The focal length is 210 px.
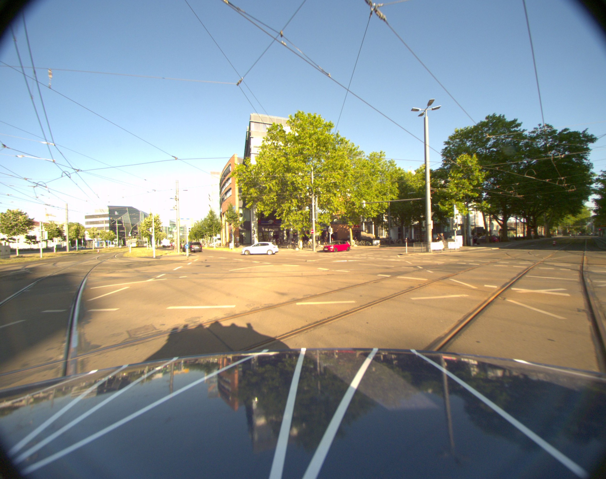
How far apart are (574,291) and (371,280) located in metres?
5.78

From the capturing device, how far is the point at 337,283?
8209mm

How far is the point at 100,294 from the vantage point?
6952mm

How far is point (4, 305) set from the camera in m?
6.23

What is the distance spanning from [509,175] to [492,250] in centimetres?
1683

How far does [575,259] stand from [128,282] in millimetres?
26551

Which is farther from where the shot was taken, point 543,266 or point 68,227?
point 68,227

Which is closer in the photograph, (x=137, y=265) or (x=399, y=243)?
(x=137, y=265)

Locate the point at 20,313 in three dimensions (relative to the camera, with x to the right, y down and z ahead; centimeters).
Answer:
(-709, 180, 533)

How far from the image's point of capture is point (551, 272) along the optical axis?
9.47 m

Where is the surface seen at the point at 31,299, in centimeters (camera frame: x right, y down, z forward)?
(-868, 182, 677)

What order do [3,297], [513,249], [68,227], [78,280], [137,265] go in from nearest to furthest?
[3,297]
[78,280]
[137,265]
[513,249]
[68,227]

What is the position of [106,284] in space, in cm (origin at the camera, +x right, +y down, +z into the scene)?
(-810, 175, 874)

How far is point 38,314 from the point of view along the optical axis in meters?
5.23

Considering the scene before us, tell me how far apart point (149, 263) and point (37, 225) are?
2476 centimetres

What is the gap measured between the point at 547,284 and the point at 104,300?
1428 cm

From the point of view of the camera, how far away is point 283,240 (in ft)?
187

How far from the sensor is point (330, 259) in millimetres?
16987

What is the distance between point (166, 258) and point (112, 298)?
1696 centimetres

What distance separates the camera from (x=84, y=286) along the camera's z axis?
8.58 meters

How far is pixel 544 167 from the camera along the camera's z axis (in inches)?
1334

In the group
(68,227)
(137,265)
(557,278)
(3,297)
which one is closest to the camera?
(3,297)

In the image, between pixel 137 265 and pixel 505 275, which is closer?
pixel 505 275
